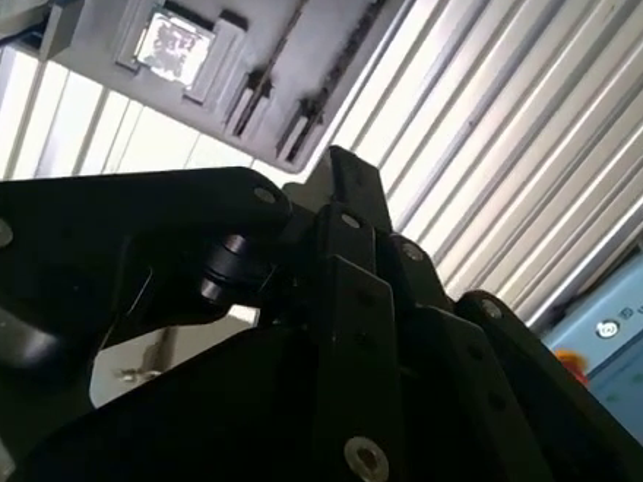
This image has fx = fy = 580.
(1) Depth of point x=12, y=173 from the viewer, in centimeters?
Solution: About 38.2 centimeters
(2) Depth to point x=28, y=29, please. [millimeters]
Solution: About 285 millimeters
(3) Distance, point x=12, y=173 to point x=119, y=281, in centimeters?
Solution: About 35.5 centimeters
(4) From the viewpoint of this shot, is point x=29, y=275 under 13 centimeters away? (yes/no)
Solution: Yes
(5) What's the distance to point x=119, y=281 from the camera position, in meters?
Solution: About 0.080 meters
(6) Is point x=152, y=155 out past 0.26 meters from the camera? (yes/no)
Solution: Yes
